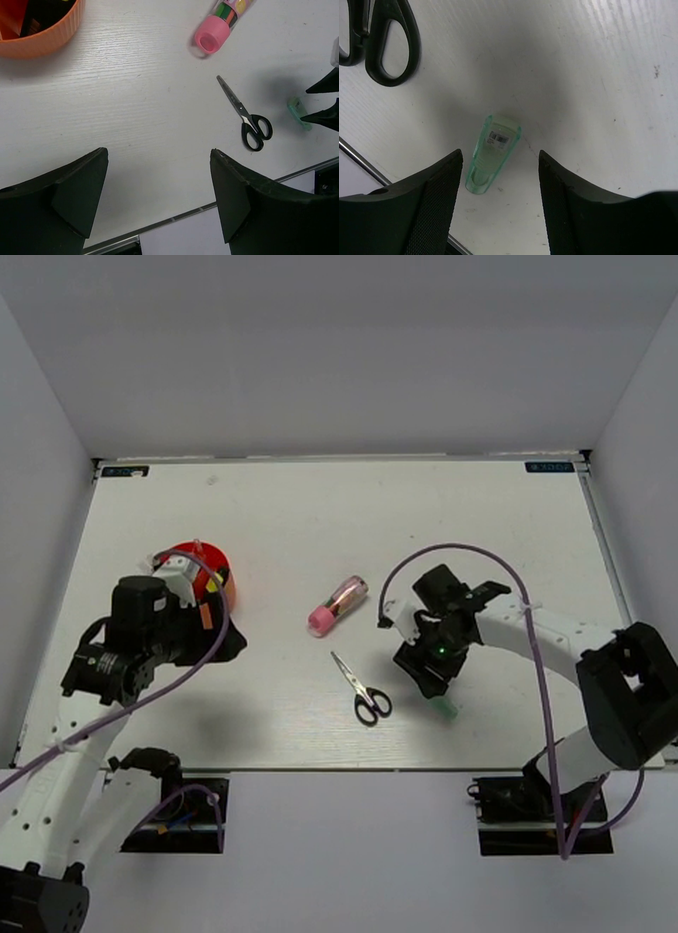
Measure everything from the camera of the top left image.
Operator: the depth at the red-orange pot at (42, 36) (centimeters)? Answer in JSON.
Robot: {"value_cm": 17.0}
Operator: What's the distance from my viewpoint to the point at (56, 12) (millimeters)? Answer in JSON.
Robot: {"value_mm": 178}
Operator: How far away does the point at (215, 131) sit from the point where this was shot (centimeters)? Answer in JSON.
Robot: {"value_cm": 35.0}
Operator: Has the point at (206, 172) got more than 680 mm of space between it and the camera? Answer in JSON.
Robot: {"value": false}
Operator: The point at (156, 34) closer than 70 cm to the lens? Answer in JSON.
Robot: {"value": true}
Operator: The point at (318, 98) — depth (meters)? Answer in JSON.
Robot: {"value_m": 0.437}
